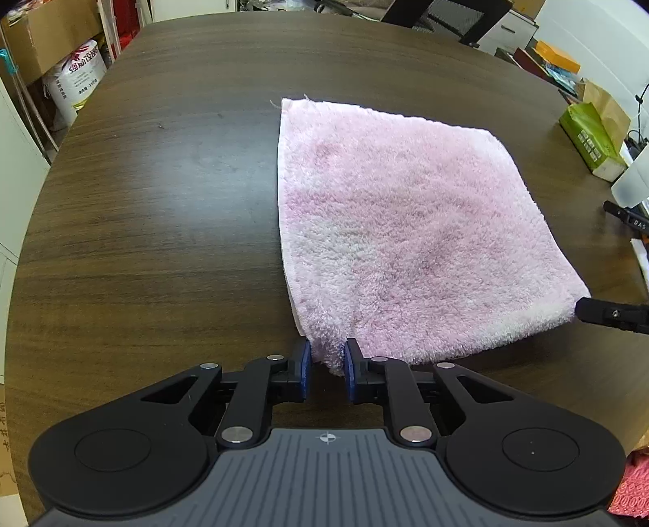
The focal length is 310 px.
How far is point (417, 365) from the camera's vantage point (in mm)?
173

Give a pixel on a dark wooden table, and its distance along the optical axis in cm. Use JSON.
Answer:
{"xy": [162, 227], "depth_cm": 20.0}

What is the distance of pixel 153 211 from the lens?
0.669ft

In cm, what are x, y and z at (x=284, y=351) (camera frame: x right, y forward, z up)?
(-2.4, 17.9, -5.4)

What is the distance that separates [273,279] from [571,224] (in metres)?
0.362

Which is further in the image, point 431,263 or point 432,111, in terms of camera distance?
point 432,111

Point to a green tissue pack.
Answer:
(590, 141)

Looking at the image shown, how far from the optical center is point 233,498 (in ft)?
0.132

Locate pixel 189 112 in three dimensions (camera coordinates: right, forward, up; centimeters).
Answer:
(-13.4, 25.5, 15.1)

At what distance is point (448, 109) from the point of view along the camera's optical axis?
1.081 feet

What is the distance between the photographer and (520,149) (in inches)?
12.91

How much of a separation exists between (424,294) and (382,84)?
0.276m

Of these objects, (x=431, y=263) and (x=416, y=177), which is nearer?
(x=431, y=263)

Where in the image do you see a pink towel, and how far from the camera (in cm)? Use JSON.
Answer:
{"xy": [407, 227], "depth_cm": 21.9}

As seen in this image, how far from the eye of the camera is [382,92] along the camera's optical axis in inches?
12.41

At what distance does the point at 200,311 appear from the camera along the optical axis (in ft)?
0.591

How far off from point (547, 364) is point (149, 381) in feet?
1.010

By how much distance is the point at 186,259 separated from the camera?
0.633ft

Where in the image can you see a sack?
[80, 78]

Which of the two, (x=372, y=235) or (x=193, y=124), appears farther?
(x=193, y=124)

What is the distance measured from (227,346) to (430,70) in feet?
1.500
